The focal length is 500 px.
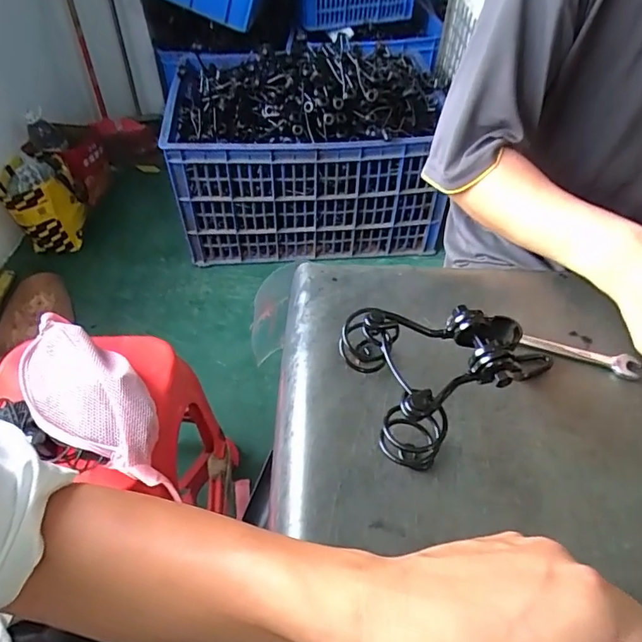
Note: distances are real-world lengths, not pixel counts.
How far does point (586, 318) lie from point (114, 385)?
1.869 ft

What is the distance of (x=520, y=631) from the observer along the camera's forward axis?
19.9 centimetres

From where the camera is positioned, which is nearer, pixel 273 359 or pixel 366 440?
pixel 366 440

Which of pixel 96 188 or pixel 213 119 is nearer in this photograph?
pixel 213 119

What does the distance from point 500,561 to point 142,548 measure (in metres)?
0.193

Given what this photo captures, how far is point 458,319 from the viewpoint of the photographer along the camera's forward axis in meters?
0.387

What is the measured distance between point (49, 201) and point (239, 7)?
836mm

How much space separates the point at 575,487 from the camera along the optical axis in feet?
1.192

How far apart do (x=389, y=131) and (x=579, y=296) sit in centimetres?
90.9

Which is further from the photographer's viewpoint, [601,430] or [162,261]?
[162,261]

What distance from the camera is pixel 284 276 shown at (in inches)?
21.60

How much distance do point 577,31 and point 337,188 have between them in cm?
93.8

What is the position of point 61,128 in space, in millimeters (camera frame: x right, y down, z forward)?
(-850, -631, 1622)

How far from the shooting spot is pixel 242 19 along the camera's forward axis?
152.6 cm

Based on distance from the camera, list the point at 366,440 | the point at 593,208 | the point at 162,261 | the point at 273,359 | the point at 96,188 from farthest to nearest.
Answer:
the point at 96,188, the point at 162,261, the point at 273,359, the point at 593,208, the point at 366,440

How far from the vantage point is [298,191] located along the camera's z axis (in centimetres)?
137.2

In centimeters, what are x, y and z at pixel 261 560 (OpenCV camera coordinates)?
(-3.1, 12.3, 25.3)

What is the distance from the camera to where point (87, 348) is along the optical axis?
0.717 meters

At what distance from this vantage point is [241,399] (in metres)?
1.253

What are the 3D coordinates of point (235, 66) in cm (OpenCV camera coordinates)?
(-25.9, -77.2, 149.9)

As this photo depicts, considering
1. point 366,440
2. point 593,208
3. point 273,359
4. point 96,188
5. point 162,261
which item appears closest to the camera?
point 366,440

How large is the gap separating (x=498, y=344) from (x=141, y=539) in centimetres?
26.9

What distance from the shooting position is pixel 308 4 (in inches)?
73.95
